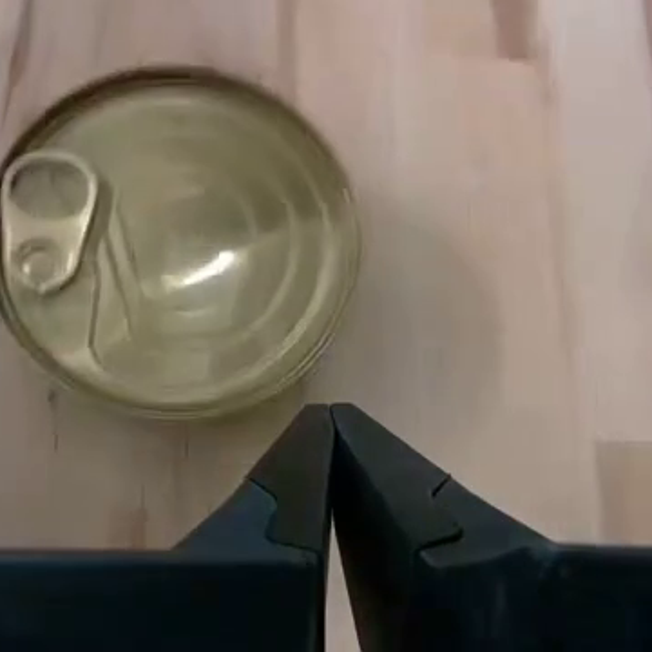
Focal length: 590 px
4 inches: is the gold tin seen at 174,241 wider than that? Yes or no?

No

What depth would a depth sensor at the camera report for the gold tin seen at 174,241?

5.4 inches

